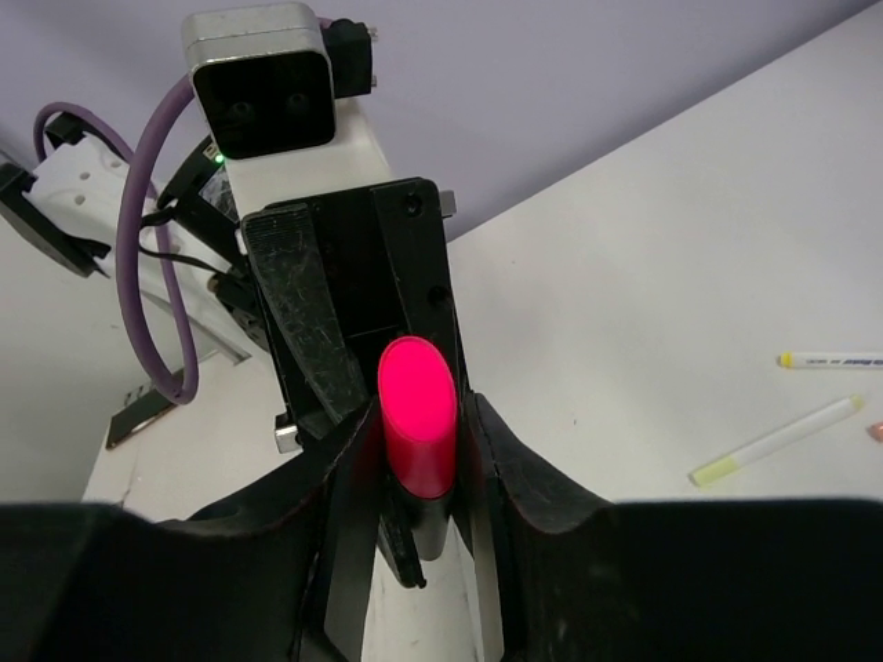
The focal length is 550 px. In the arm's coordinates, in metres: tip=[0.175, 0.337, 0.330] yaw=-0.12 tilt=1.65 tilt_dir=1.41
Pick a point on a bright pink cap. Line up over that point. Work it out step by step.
Bright pink cap: pixel (415, 382)
Where the gripper would land: below the image
Error right in the image: about 0.011 m
Error up in the image: about -0.013 m (measured in the arm's xy plane; from this camera angle, the point appears above the landing spot)
Image right, in the arm's axes = (cos(yaw), sin(yaw)) = (cos(-0.12), sin(-0.12)) = (0.993, -0.120)
Image up, in the arm's axes = (-sin(yaw), cos(yaw)) = (0.120, 0.993)
Move = error right * image right + error up * image up = 0.011 * (0.993, -0.120) + (-0.013) * (0.120, 0.993) = (0.009, -0.014) m
Target = tip + move = (0.175, 0.337) + (0.009, -0.014) = (0.184, 0.323) m
Length of the move = sqrt(0.009^2 + (-0.014)^2) = 0.017 m
Lined up before the move (within 0.02 m)? 0.017 < 0.02, so yes
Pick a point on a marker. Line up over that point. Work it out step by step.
Marker: pixel (845, 407)
Where the gripper would land: below the image
Error right in the image: about 0.167 m
Error up in the image: about 0.134 m
Image right, in the arm's axes = (cos(yaw), sin(yaw)) = (cos(-0.12), sin(-0.12)) = (0.993, -0.120)
Image up, in the arm's axes = (-sin(yaw), cos(yaw)) = (0.120, 0.993)
Move = error right * image right + error up * image up = 0.167 * (0.993, -0.120) + 0.134 * (0.120, 0.993) = (0.182, 0.113) m
Target = tip + move = (0.175, 0.337) + (0.182, 0.113) = (0.357, 0.450) m
Length of the move = sqrt(0.182^2 + 0.113^2) = 0.214 m
Lined up before the move (within 0.02 m)? 0.214 >= 0.02, so no
